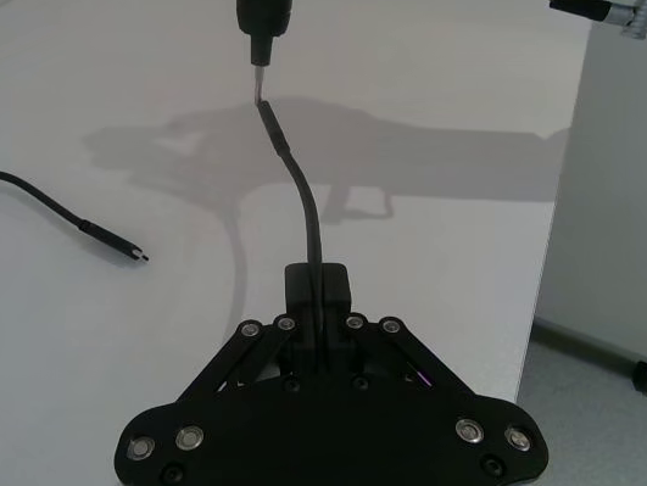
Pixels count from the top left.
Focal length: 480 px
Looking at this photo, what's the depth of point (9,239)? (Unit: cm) 24.3 cm
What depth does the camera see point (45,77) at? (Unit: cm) 35.8 cm
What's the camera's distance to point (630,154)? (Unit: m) 0.763 m
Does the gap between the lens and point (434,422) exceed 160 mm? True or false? false
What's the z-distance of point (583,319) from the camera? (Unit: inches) 40.8 in
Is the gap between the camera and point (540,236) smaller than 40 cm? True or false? true
